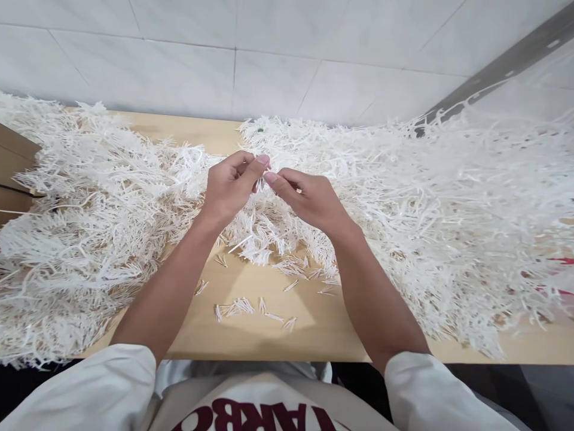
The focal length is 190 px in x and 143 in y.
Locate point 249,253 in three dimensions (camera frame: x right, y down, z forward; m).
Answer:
(-0.063, 0.083, 0.306)

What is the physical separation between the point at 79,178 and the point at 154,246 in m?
0.20

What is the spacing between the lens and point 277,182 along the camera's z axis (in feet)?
0.74

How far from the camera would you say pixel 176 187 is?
0.936 ft

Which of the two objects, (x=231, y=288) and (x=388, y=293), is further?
(x=231, y=288)

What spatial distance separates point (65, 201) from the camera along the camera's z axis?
0.27 metres

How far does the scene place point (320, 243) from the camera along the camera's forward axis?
363 millimetres

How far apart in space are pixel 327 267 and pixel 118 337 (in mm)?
321

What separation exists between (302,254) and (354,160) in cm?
24.6

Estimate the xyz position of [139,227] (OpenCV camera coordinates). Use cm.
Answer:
(-25.1, 2.8, 27.7)

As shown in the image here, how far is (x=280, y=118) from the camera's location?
1.491 feet

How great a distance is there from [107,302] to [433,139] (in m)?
0.61

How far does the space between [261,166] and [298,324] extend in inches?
12.83

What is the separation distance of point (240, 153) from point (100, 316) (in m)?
0.37

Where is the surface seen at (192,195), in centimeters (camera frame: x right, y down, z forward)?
(-16.0, -4.6, 29.5)

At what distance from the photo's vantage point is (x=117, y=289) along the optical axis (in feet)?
0.81

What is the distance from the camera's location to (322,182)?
22.8 centimetres

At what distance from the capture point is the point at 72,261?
206mm

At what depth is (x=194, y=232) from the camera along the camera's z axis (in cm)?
21.2
